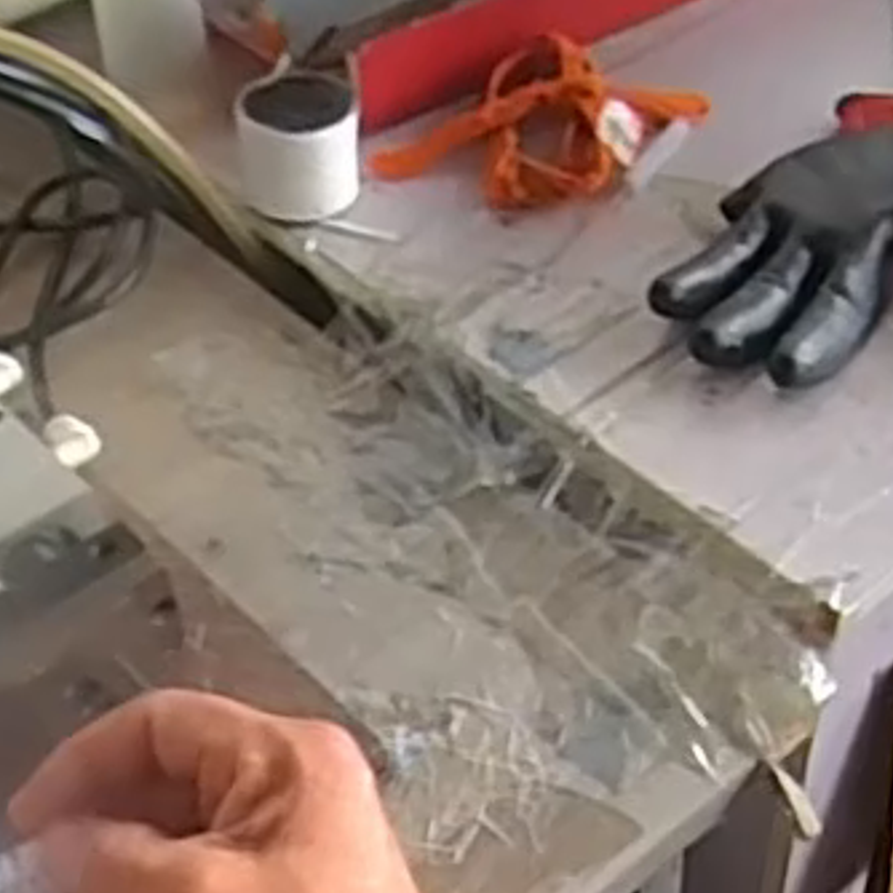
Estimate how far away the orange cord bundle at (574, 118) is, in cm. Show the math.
Opposite edges: (368, 173), (708, 101)
Physical size ≈ 15.7 cm
Apparent size = √((708 − 368)² + (173 − 101)²) = 348 px
Focal length ≈ 1520 px
Distance from the camera = focal length × physical size / apparent size = 1520 × 15.7 / 348 = 68.6 cm
